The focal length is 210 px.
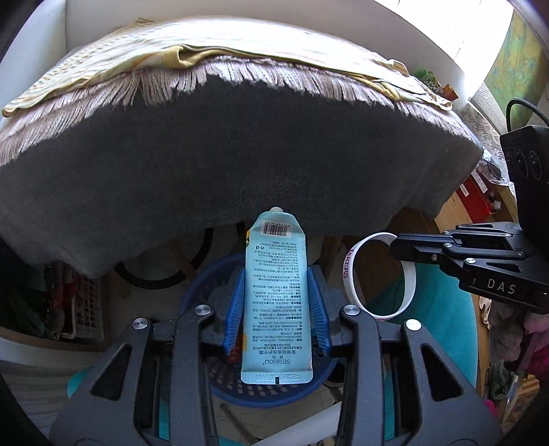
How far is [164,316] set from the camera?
549mm

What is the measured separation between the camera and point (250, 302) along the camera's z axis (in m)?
0.099

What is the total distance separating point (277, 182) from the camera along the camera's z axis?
0.206m

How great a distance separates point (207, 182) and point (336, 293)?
5.44 inches

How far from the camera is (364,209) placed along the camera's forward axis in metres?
0.272

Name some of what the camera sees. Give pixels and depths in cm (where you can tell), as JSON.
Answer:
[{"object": "light blue hand cream tube", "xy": [276, 302], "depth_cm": 10.0}, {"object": "wristband", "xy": [408, 284]}, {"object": "white crate", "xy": [85, 308]}, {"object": "blue perforated basket", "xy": [270, 394], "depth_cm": 23.9}]

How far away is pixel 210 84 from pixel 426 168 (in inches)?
11.19

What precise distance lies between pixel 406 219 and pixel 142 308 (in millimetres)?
866

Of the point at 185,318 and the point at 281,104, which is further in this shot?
the point at 281,104

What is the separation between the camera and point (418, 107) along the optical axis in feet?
0.513

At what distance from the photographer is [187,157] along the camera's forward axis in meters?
0.137

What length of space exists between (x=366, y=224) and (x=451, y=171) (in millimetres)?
188

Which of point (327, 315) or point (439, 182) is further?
point (439, 182)

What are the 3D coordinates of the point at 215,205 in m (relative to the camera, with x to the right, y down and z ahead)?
(-0.063, -0.013, 0.218)

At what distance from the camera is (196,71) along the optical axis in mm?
91

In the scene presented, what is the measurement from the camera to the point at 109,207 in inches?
5.75

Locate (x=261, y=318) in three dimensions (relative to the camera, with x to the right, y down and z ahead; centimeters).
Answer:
(-0.6, 4.9, 9.5)

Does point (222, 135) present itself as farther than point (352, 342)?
Yes
